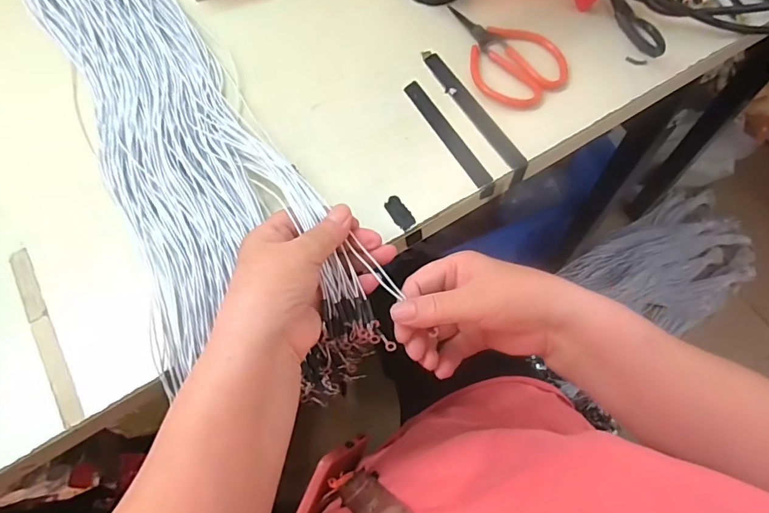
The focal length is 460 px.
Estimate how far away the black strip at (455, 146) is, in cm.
39.6
